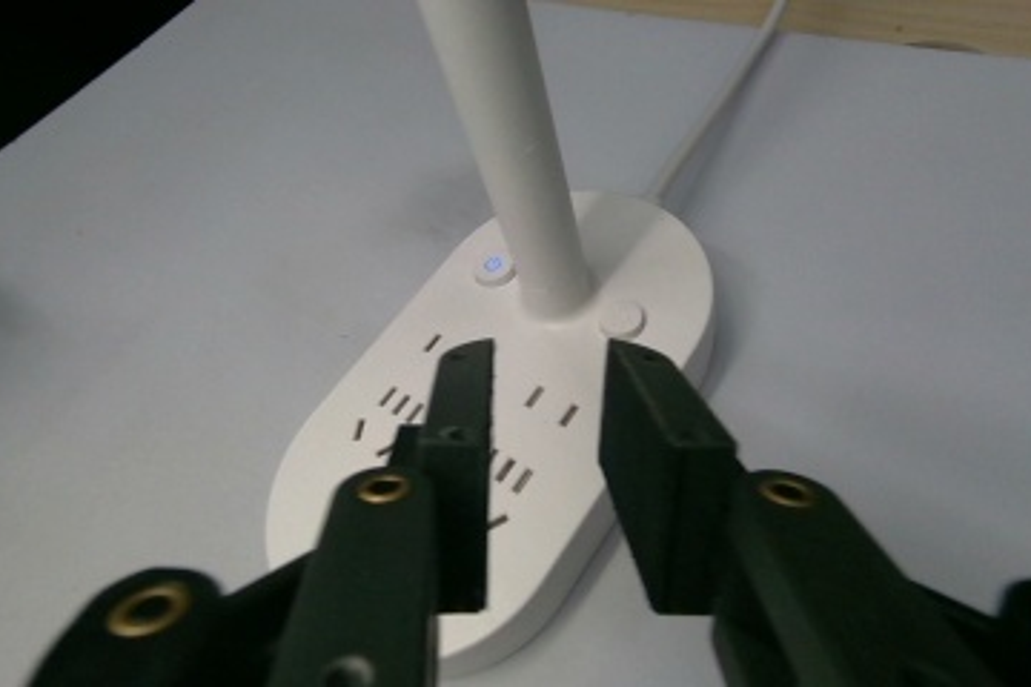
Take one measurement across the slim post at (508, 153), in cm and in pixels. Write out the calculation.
True size: about 2.0 cm
Edges: (480, 163), (556, 137)
Size in the image = sqrt((556 - 480)^2 + (163 - 137)^2) = 80 px
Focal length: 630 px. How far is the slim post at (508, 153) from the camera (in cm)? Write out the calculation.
Distance from the camera = focal length * true size / size in the image = 630 * 2.0 / 80 = 15.8 cm
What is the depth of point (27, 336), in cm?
33.8
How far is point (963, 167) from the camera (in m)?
0.229
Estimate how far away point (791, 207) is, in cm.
24.2
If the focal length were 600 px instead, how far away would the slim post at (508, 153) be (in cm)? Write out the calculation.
Distance from the camera = focal length * true size / size in the image = 600 * 2.0 / 80 = 15.0 cm
